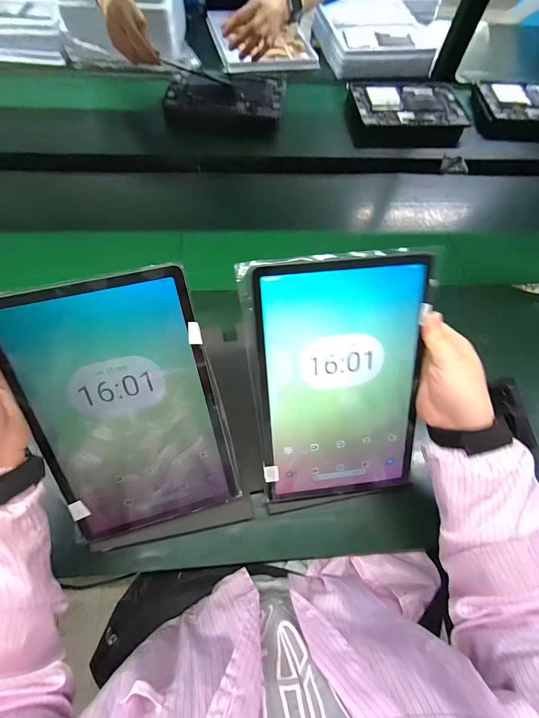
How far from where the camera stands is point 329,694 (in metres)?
0.215

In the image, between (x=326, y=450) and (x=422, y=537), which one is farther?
(x=422, y=537)

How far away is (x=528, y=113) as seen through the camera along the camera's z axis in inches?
31.82

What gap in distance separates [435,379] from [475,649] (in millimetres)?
258

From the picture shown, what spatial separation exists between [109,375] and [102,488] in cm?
12.0

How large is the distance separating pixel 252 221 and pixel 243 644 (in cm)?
112.1

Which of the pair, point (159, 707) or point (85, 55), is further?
point (85, 55)

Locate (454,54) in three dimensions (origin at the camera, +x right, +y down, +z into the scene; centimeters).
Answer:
(44.6, -73.1, 82.5)

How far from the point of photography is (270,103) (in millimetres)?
752

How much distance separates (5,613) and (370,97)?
1084 millimetres

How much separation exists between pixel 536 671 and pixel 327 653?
15.2 centimetres

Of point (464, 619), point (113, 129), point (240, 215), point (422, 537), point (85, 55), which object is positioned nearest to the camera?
point (464, 619)

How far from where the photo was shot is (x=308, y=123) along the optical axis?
0.881 m

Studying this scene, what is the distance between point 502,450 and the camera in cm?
29.2

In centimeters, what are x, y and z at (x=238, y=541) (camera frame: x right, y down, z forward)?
(-3.9, 23.2, 38.8)

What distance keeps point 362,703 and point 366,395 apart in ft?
0.764

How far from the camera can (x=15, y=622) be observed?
0.782 feet

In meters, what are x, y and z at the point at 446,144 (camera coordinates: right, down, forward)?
(0.421, -0.506, 0.800)

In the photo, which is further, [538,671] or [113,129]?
[113,129]

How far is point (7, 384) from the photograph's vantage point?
263 millimetres

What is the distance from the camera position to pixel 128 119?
35.02 inches

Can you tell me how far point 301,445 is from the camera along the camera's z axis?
0.341m

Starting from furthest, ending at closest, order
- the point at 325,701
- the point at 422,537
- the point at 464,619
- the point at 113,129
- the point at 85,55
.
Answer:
the point at 113,129
the point at 85,55
the point at 422,537
the point at 464,619
the point at 325,701
